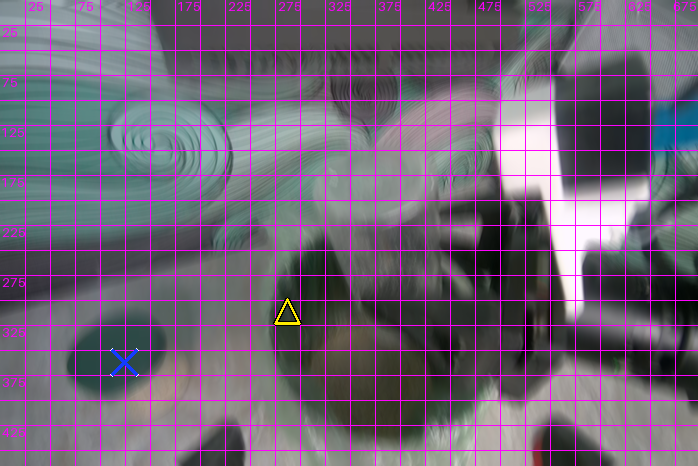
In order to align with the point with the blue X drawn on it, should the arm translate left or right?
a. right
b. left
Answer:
b
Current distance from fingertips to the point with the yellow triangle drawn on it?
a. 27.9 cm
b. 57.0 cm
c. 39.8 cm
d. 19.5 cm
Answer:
d
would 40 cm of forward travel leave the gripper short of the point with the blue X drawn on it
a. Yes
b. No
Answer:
b
